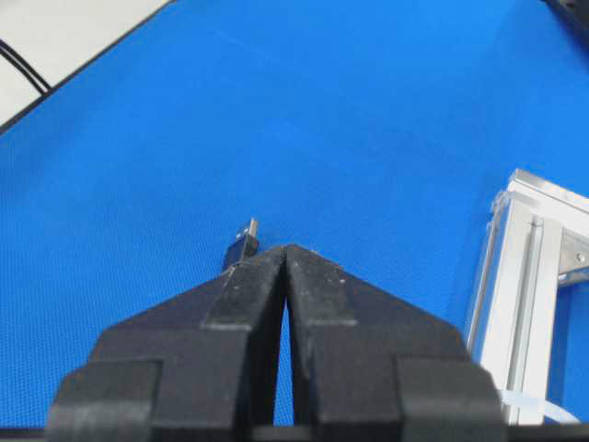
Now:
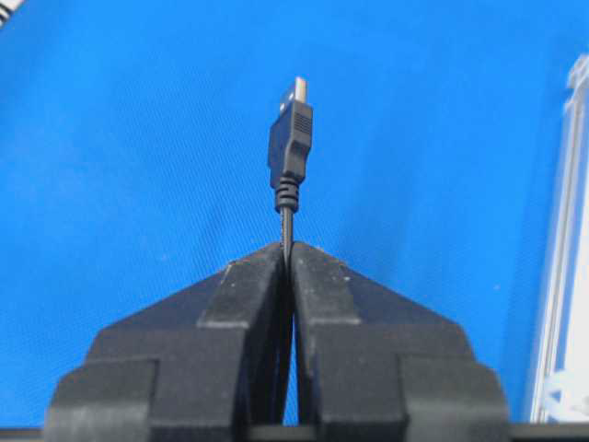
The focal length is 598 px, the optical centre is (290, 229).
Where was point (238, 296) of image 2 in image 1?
on the gripper
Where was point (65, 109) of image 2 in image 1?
[88, 174]
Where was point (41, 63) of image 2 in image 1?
[73, 137]
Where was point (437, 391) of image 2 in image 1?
on the gripper
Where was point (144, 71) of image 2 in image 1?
[157, 155]
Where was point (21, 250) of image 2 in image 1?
[35, 278]
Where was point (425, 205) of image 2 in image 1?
hidden
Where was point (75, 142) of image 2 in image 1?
[92, 201]
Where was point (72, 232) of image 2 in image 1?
[79, 270]
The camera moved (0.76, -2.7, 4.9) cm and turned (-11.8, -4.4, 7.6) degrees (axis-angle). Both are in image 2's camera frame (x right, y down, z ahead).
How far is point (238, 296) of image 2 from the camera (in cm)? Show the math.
Match in image 1: it moves with the camera, so can't triangulate
Depth ≈ 11.3 cm
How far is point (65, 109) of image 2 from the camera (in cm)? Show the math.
Match in image 1: (88, 174)
Lens distortion: small
With the camera's turn undone = (88, 174) rotated by (11.8, 4.4, -7.6) degrees = (118, 74)
Disparity in x = 118 - 65 = 53 px
Pixels from centre = 118 - 290 = -172 px
Depth = (focal length · move right - pixels from centre · move ahead) / disparity = (598 · 0.76 - (-172) · 4.9) / 53 = (454.48 - (-842.8)) / 53 = 1297.28 / 53 = 24.5 cm
